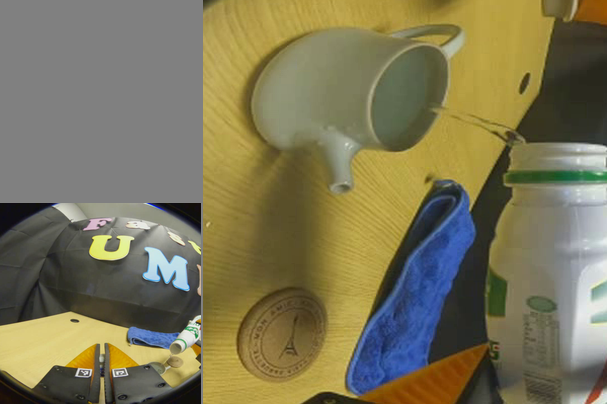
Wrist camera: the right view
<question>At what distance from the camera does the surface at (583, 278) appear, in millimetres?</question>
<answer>80 mm</answer>
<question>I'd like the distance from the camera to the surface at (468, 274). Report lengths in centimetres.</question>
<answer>47.8 cm</answer>
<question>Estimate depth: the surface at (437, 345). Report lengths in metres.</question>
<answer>0.459 m</answer>
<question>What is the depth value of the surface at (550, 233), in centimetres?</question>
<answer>8.9 cm</answer>
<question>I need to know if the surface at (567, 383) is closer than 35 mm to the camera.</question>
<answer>no</answer>
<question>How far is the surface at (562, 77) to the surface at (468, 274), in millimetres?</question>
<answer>516 mm</answer>
